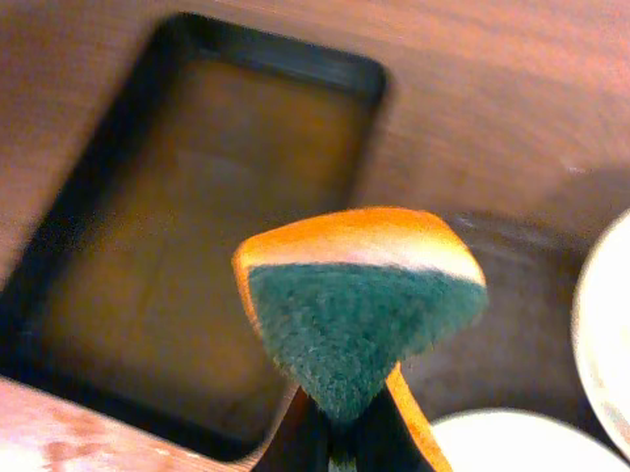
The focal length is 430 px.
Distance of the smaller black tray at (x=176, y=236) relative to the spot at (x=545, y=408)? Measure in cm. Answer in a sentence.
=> The Euclidean distance from the spot at (x=545, y=408) to the smaller black tray at (x=176, y=236) measures 27.0 cm.
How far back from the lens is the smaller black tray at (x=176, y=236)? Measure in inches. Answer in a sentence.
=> The estimated depth of the smaller black tray at (x=176, y=236) from the camera is 12.2 in.
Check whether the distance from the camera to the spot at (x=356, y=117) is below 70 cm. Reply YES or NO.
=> YES.
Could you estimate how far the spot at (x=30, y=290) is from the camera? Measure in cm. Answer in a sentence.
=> The camera is separated from the spot at (x=30, y=290) by 28.8 cm.
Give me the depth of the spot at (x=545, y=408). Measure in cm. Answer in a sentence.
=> From the lens, the spot at (x=545, y=408) is about 25.3 cm away.
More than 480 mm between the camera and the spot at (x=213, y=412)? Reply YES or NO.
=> NO.
